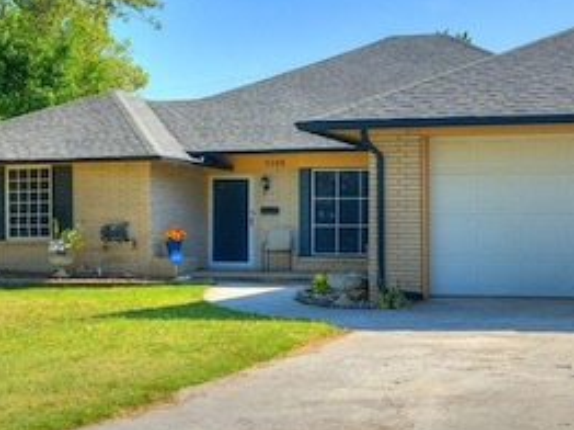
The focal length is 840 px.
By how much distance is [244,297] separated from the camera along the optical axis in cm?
1425

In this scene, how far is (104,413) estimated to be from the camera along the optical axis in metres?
6.34

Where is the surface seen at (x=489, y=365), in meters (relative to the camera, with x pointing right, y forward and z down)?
(1.84, 7.45, 1.37)

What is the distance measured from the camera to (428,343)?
8.86m

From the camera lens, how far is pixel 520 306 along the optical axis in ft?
37.9

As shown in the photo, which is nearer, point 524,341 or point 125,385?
point 125,385

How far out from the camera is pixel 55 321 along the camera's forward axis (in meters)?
12.0

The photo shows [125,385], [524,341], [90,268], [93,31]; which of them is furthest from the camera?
[93,31]

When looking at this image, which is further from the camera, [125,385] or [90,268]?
[90,268]

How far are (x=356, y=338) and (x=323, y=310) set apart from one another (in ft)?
8.63

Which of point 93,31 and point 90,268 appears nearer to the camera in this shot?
point 90,268

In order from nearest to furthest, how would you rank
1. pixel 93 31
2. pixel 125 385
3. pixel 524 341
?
pixel 125 385
pixel 524 341
pixel 93 31

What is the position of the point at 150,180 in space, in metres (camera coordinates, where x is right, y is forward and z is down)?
(-2.72, 18.26, -0.67)

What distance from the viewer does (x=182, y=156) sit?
60.3ft

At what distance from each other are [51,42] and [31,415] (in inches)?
1171

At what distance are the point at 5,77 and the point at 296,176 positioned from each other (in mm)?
19303

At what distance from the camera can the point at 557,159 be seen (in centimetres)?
1224

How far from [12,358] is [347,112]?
621cm

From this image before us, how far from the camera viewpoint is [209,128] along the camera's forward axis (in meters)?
20.0

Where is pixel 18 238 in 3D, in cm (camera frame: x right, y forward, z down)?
(-569, 1977, 55)

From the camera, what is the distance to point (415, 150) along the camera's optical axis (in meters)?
12.9

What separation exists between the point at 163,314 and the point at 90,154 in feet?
23.8

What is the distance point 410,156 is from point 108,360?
20.3 feet
